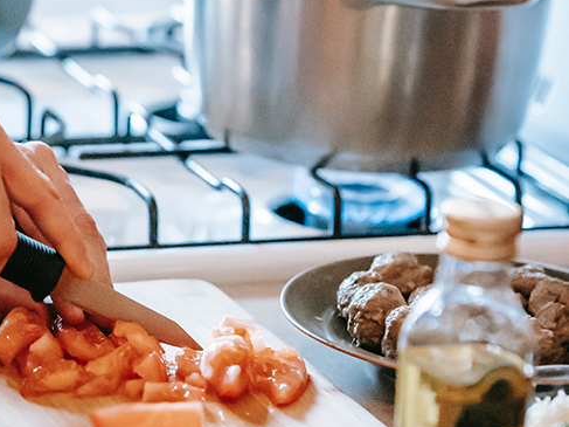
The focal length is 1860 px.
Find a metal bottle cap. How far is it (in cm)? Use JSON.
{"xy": [480, 229], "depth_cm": 81.1}
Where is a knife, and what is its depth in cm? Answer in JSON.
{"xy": [76, 289], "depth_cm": 105.8}
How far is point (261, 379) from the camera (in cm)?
101.1
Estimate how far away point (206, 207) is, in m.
1.312
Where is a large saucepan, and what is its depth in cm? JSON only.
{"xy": [366, 5], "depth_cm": 117.2}
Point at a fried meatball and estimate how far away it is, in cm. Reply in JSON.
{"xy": [402, 270], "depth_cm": 106.8}
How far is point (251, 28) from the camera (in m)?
1.224
